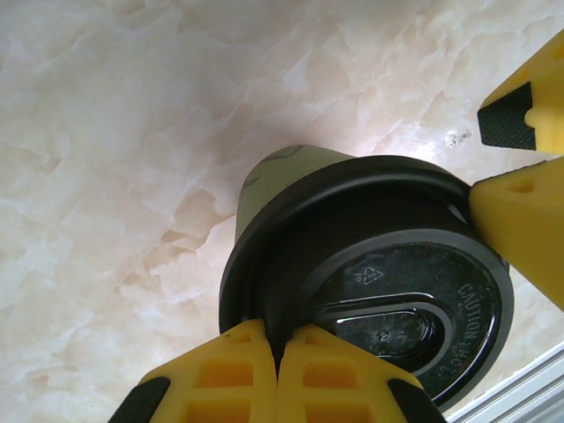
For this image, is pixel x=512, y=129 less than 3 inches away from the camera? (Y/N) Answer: N
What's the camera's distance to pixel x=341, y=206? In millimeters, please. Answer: 83 millimeters, roughly.
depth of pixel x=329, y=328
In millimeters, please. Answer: Roughly 87 millimeters from the viewpoint.
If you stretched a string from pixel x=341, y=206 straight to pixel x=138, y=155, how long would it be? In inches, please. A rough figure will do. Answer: approx 5 inches
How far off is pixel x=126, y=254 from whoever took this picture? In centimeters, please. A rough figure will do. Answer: Its depth is about 20 centimeters.
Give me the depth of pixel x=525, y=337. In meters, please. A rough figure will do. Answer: 0.28 meters or so.
